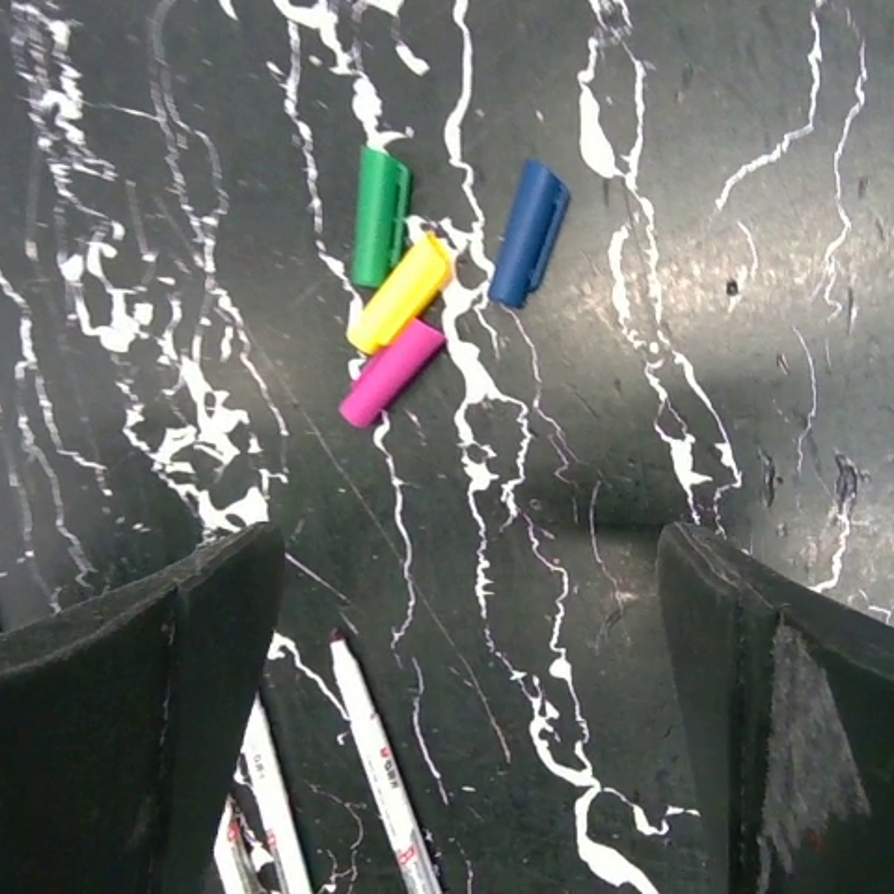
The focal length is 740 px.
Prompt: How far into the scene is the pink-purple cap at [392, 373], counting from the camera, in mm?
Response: It's roughly 232 millimeters from the lens.

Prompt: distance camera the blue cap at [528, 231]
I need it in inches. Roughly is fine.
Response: That's 8 inches.

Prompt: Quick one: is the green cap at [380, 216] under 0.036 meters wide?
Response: Yep.

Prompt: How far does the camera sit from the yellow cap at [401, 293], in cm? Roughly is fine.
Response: I'd estimate 23 centimeters.

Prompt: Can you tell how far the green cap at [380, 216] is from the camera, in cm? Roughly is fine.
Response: 23 centimeters from the camera.

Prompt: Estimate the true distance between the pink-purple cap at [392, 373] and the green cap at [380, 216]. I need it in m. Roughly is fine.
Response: Close to 0.05 meters.

